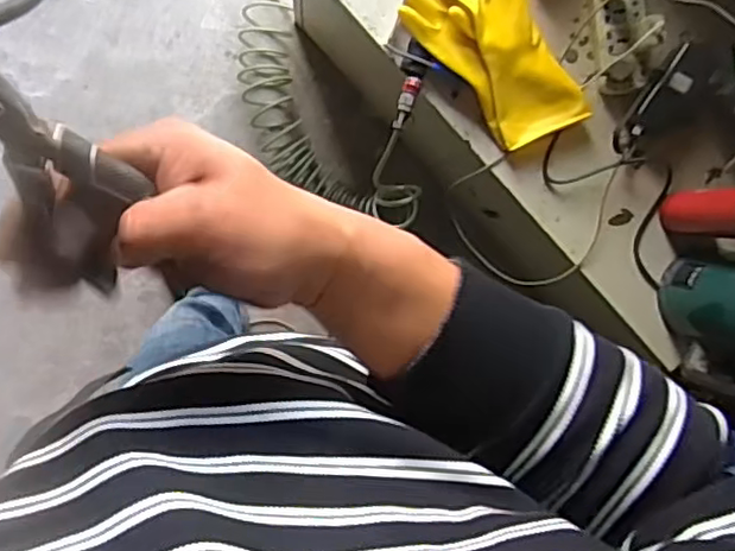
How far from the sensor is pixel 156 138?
287 mm

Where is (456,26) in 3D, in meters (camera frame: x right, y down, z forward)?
(0.105, -0.305, 0.854)

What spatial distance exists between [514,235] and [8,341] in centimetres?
84.9

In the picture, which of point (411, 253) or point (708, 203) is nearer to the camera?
point (411, 253)

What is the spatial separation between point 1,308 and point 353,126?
674 mm

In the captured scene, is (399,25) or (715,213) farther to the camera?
(399,25)

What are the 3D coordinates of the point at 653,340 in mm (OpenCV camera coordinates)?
(316, 67, 862)

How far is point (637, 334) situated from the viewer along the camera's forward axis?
2.849ft

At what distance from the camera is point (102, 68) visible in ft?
3.843

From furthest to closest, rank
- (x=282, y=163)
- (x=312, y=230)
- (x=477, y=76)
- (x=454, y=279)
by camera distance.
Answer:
1. (x=282, y=163)
2. (x=477, y=76)
3. (x=454, y=279)
4. (x=312, y=230)

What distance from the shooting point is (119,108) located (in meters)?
1.188

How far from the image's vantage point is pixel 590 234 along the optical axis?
2.889 ft

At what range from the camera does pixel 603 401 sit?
1.153 ft

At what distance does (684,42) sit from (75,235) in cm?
77.0

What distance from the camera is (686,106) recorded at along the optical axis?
0.829 metres

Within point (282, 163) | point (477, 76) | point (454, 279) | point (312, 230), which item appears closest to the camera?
point (312, 230)

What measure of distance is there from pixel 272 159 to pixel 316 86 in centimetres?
14.7

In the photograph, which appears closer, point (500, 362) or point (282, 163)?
point (500, 362)

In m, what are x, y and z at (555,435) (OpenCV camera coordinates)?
(0.084, 0.071, 0.349)

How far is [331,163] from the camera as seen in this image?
1176mm

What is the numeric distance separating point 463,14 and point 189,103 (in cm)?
54.3

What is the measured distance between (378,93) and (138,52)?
430mm

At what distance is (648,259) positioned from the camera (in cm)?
86.7
